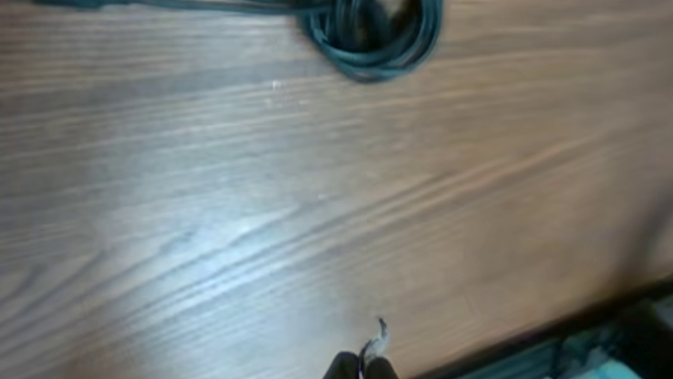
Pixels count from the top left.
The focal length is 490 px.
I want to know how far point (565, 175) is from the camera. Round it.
Around 16 inches.
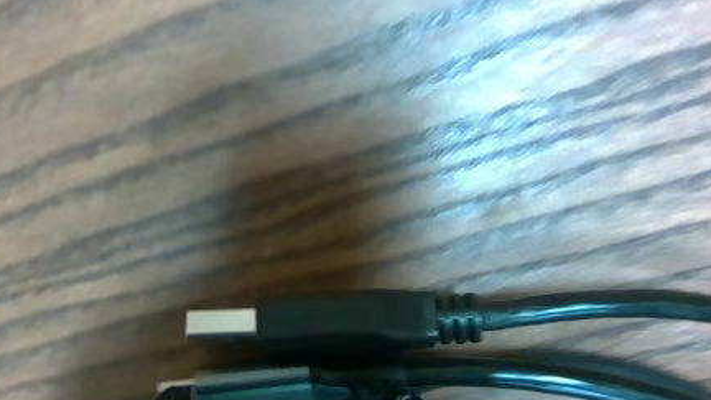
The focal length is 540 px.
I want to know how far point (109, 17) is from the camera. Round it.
Around 4 inches.
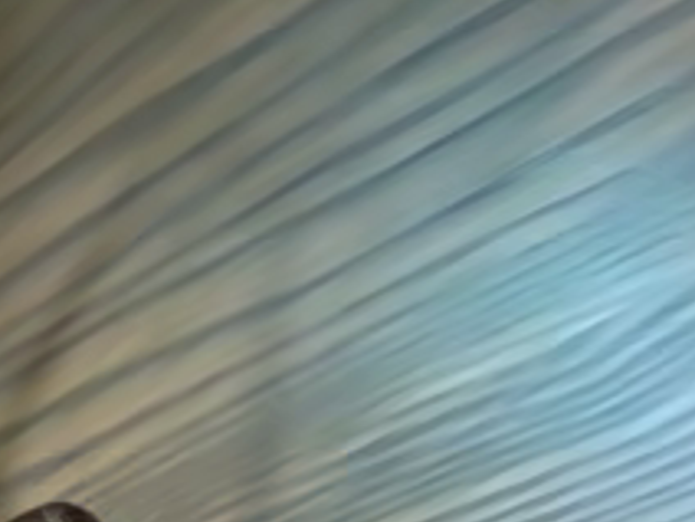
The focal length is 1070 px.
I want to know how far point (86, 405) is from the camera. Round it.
Around 7 inches.
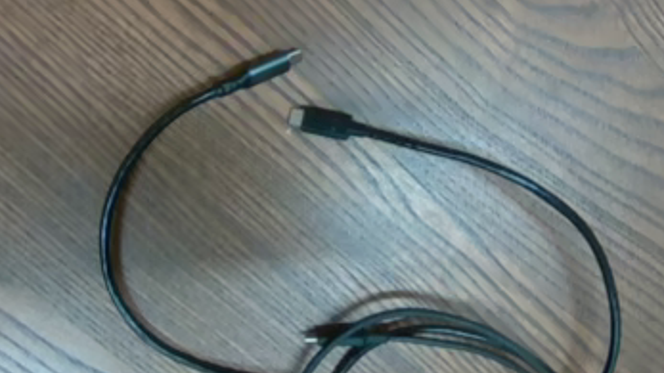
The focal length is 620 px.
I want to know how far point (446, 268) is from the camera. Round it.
Around 12 inches.
